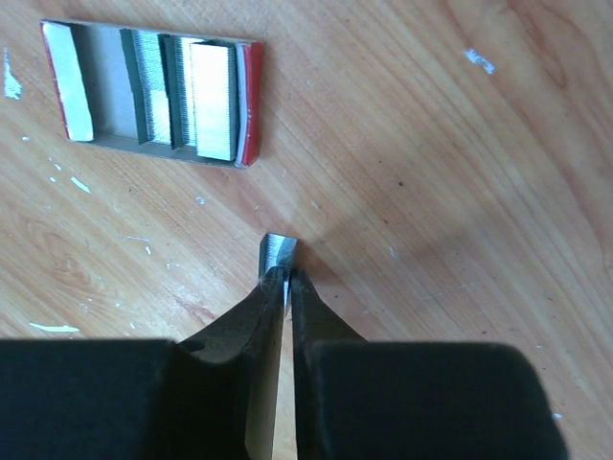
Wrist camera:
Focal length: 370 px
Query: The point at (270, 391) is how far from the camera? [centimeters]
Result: Somewhere near 9.7 centimeters.
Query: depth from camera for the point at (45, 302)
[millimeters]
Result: Approximately 200 millimeters.
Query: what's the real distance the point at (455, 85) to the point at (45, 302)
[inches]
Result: 8.7 inches or so.
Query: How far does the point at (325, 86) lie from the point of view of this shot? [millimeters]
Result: Estimated at 112 millimeters.
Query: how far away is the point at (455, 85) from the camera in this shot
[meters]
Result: 0.104 meters from the camera.
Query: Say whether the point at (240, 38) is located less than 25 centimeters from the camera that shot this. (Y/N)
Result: Y
